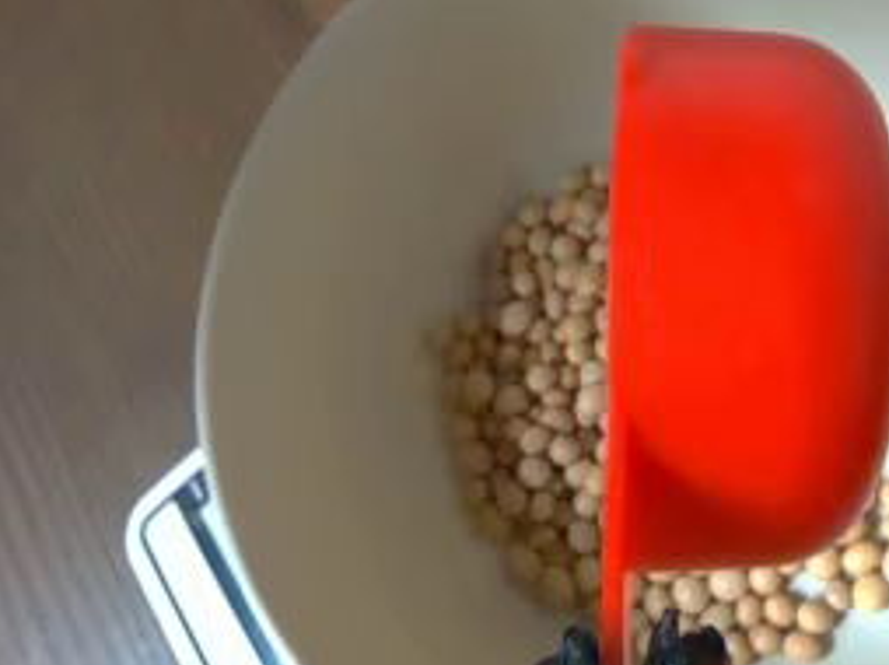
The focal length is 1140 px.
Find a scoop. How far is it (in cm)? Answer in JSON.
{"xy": [754, 190], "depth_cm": 10.3}
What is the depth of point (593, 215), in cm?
24.4
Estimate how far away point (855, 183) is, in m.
0.107
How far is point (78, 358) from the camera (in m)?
0.325
